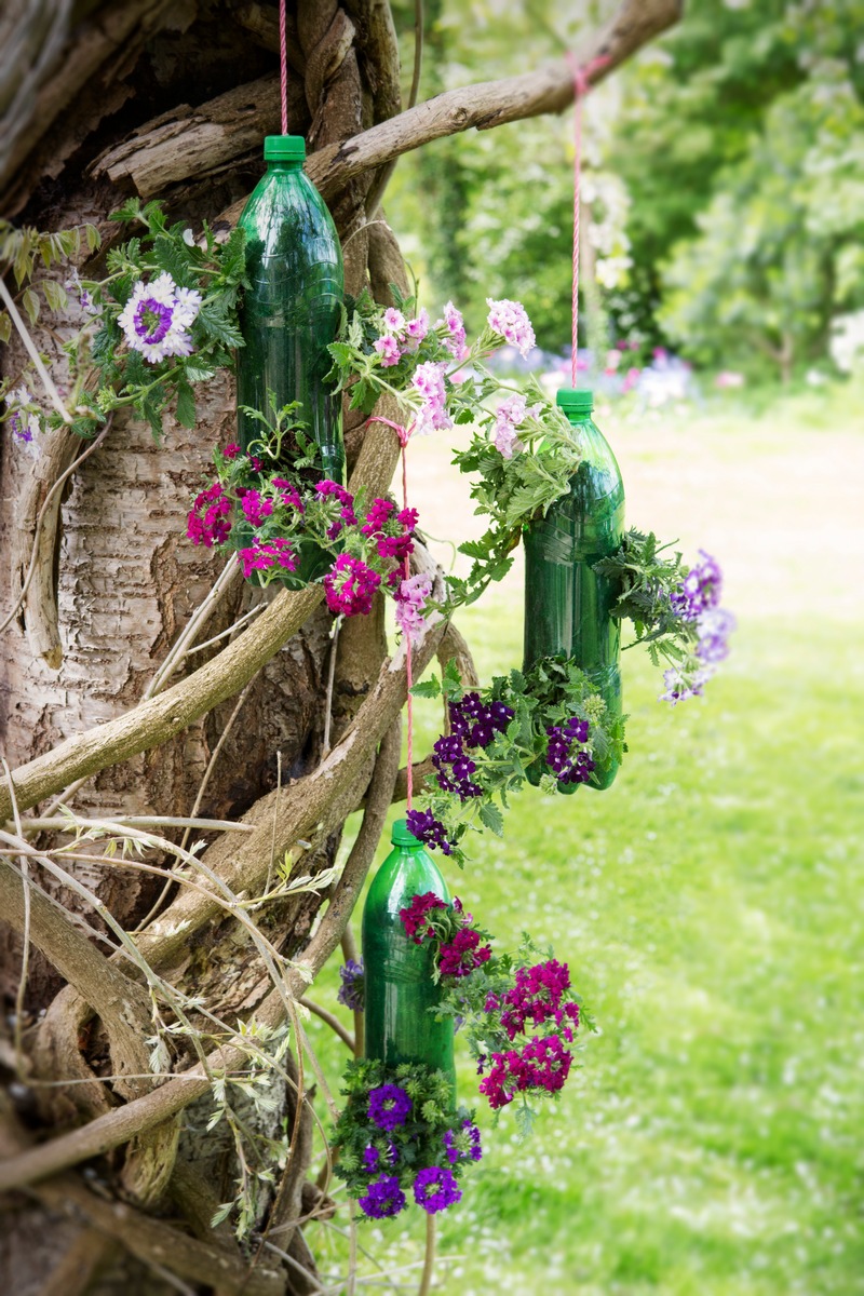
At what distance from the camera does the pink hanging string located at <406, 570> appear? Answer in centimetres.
Its depth is about 155.1 centimetres.
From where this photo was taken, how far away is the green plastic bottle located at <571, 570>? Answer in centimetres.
Depth: 161.9 centimetres.
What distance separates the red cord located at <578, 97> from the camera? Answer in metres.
It's about 1.369 metres away.
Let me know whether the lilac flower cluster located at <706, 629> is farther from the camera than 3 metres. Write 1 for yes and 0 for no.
0
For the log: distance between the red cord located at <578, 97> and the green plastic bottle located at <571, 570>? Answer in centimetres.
That's roughly 40.4 centimetres.
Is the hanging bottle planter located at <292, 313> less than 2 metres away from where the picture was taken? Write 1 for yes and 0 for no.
1
